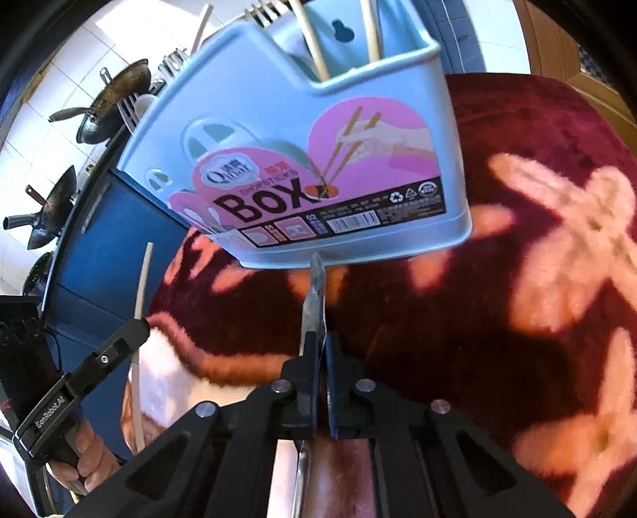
Q1. What depth does the camera see the spot at (x=433, y=397) at, in centimetres? Format: JSON
A1. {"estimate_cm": 8.9}

Q2. Quick one: depth of the spot at (x=158, y=107), in centimetres? Format: JSON
A2. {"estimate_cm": 6.7}

Q3. Q: distance between the spot at (x=495, y=415) and the spot at (x=444, y=170), in centimetres? Format: JSON
A3. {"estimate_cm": 10.6}

Q4. the depth at the spot at (x=460, y=281), in centimetres? Format: JSON
A4. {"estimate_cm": 10.7}

Q5. I'm checking: the spot at (x=249, y=139) further than 3 cm from the camera? Format: JSON
A5. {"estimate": true}

Q6. I want the one farther from the camera, the spot at (x=244, y=277) or the spot at (x=444, y=170). Format: JSON
A6. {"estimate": "spot at (x=244, y=277)"}

Q7. What distance is the spot at (x=495, y=415) from the camera at, in centimetres? Format: JSON
A7. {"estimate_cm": 7.0}

